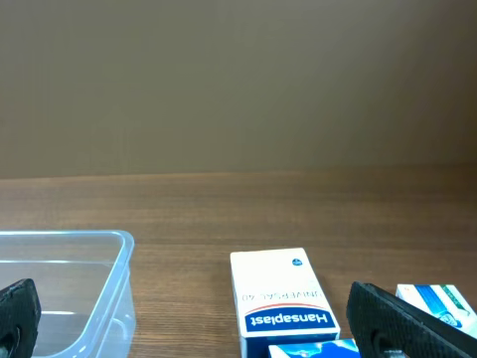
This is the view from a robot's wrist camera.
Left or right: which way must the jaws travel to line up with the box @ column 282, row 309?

right

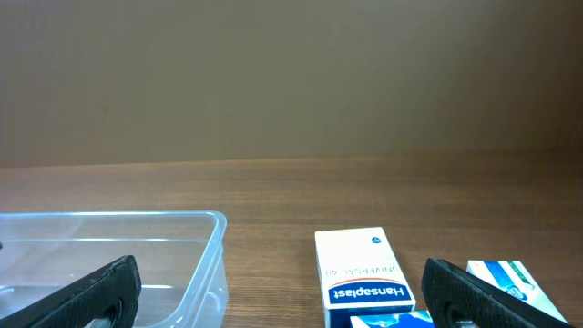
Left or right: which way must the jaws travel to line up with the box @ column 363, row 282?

right

